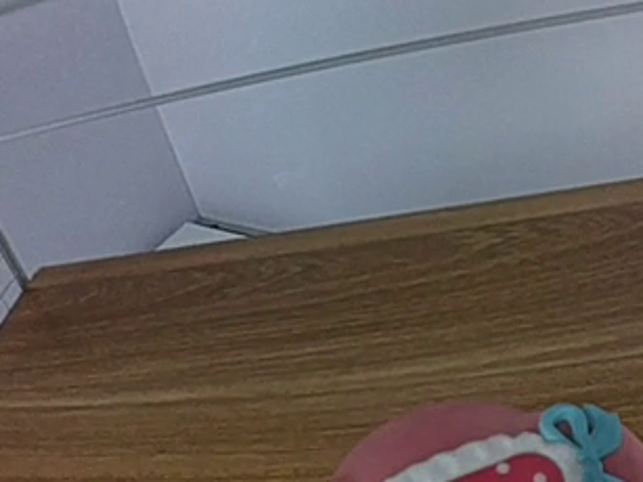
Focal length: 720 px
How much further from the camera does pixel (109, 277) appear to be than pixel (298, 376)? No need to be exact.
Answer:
3 inches
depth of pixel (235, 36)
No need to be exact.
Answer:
27 inches
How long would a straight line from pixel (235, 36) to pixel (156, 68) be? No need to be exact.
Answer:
6 inches
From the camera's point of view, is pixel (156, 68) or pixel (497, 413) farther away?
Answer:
pixel (156, 68)
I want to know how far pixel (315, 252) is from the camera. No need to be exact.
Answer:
11 inches
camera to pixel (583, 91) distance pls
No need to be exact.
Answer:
21 inches
